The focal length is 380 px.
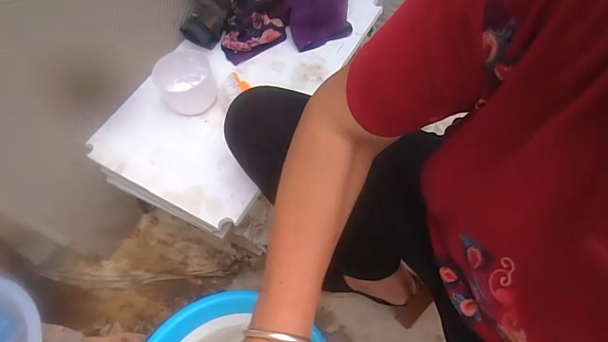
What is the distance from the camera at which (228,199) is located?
647 millimetres

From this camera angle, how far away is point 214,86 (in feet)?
2.438

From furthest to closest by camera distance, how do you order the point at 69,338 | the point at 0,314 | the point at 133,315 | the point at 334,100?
1. the point at 133,315
2. the point at 69,338
3. the point at 0,314
4. the point at 334,100

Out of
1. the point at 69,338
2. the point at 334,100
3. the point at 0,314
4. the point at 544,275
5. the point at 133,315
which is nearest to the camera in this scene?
the point at 544,275

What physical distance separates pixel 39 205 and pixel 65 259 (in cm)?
24.6

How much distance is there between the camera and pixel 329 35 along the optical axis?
81.4cm

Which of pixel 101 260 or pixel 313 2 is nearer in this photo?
pixel 313 2

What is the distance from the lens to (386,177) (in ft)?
1.824

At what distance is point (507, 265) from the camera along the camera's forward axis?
317mm

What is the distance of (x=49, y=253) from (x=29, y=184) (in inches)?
10.55

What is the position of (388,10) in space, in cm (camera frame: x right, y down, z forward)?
(19.7, -37.7, 90.0)

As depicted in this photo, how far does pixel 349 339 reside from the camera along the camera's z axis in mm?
729

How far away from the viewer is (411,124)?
0.299 meters

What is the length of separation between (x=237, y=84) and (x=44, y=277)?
596mm

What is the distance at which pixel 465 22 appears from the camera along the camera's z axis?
0.732 feet

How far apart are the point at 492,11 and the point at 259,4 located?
2.211 feet

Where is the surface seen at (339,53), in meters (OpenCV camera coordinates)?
(0.074, -0.241, 0.793)

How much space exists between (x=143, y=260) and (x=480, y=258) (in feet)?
2.412

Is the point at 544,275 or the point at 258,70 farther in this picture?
the point at 258,70

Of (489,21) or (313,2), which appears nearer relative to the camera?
(489,21)

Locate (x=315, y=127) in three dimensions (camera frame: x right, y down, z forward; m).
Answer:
(0.010, -0.038, 0.342)

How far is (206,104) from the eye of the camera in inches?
28.90

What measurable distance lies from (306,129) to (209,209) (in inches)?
13.74
